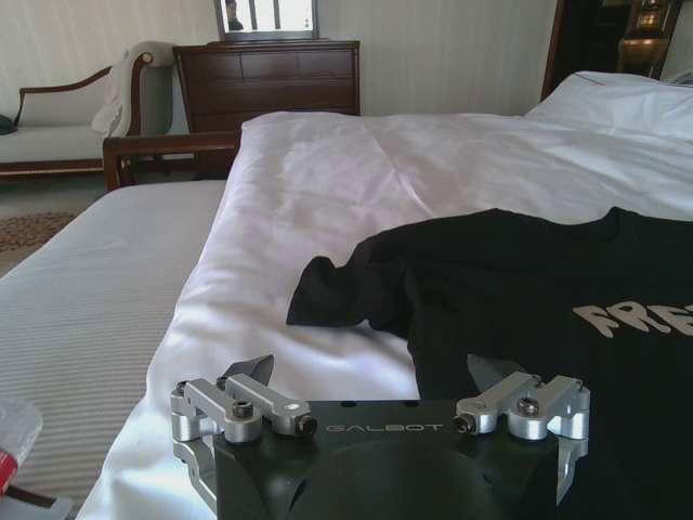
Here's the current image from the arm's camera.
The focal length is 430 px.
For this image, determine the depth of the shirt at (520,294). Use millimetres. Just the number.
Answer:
398
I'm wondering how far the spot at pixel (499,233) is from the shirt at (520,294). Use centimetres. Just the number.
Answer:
9.5
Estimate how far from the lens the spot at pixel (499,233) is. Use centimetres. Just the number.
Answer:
47.0
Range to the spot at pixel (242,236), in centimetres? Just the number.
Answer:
55.1
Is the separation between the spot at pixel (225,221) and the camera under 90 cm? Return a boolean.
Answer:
True
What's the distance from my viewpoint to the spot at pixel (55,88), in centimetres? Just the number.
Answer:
293.0
